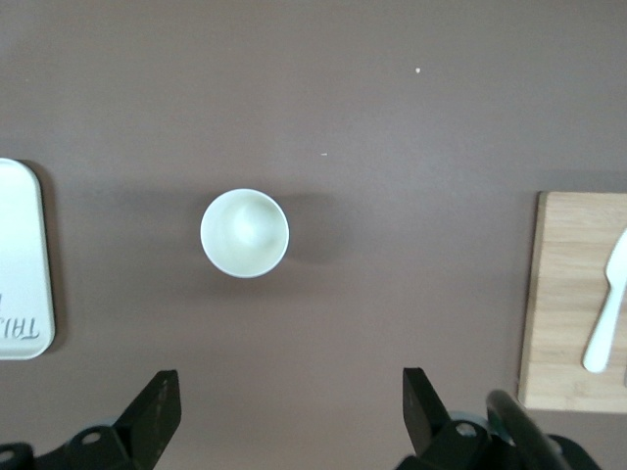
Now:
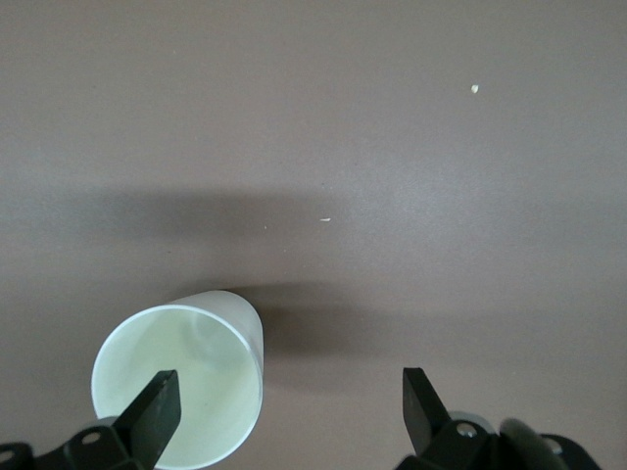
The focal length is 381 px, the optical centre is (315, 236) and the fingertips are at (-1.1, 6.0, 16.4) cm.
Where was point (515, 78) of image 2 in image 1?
[444, 63]
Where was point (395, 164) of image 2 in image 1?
[368, 119]
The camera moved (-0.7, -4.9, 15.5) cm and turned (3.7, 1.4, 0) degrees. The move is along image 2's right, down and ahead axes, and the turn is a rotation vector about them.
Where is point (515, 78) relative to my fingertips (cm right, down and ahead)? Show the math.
In image 1: (444, 63)
Lens distortion: small
Without the rotation = (444, 63) rotated by (-3.7, -1.4, 0) degrees = (430, 93)
Shift in x = 430 − 515 = -85 px
Pixels from centre = 430 − 315 = 115 px
Depth = (focal length × move right − pixels from centre × move ahead) / shift = (381 × (-0.7) − 115 × 15.5) / (-85) = (-266.7 − 1782.5) / (-85) = -2049.2 / (-85) = 24.1 cm
Right of the camera ≈ 12.8 cm
Down from the camera ≈ -10.1 cm
From the fingertips = (right, down, depth) − fingertips = (12.8, -10.1, 24.1) − (-1.1, 6.0, 16.4) = (13.9, -16.1, 7.7) cm
If I closed now, would that point be between the fingertips? no
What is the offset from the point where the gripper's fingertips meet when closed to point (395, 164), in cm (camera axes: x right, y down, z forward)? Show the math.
In image 1: (368, 119)
Lens distortion: small
Without the rotation = (368, 119) rotated by (-3.7, -1.4, 0) degrees = (358, 146)
Shift in x = 358 − 395 = -37 px
Pixels from centre = 358 − 315 = 43 px
Depth = (focal length × move right − pixels from centre × move ahead) / shift = (381 × (-0.7) − 43 × 15.5) / (-37) = (-266.7 − 666.5) / (-37) = -933.2 / (-37) = 25.2 cm
Right of the camera = (x − centre x) × depth / focal length = (395 − 315) × 25.2 / 381 = 5.3 cm
Down from the camera = (y − centre y) × depth / focal length = (164 − 236) × 25.2 / 381 = -4.8 cm
From the fingertips = (right, down, depth) − fingertips = (5.3, -4.8, 25.2) − (-1.1, 6.0, 16.4) = (6.4, -10.8, 8.8) cm
If I closed now, would that point be between the fingertips? no
